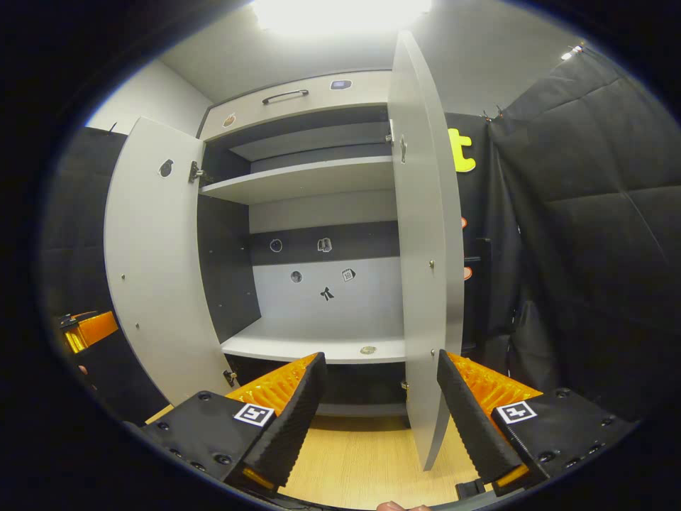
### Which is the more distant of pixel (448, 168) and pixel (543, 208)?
Pixel (543, 208)

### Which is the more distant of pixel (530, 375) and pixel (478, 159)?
Pixel (478, 159)

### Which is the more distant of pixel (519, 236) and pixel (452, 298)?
Pixel (519, 236)

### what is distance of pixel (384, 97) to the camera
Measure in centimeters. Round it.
36 centimeters

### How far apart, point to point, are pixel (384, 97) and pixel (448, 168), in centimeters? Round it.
40 centimeters

